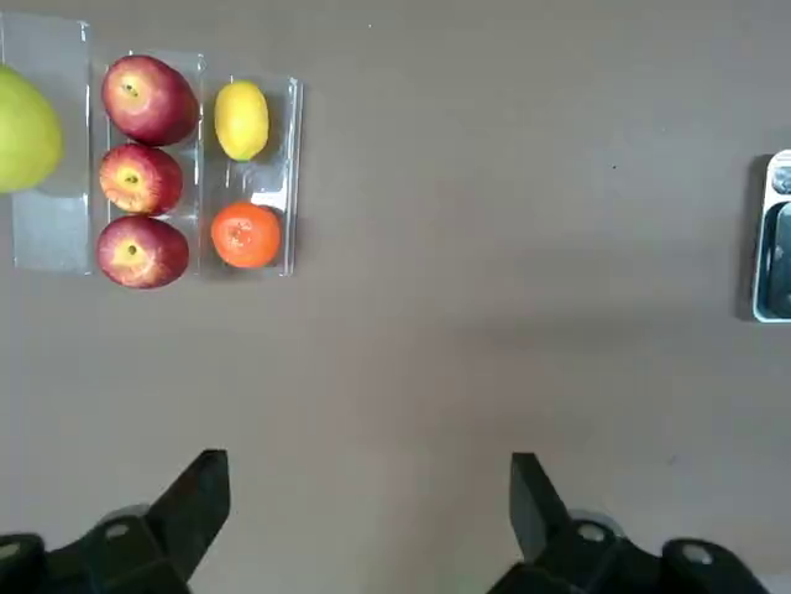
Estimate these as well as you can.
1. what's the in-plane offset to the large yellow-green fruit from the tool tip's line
30.0 centimeters to the left / 16.1 centimeters up
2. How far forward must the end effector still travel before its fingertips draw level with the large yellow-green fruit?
25.0 centimeters
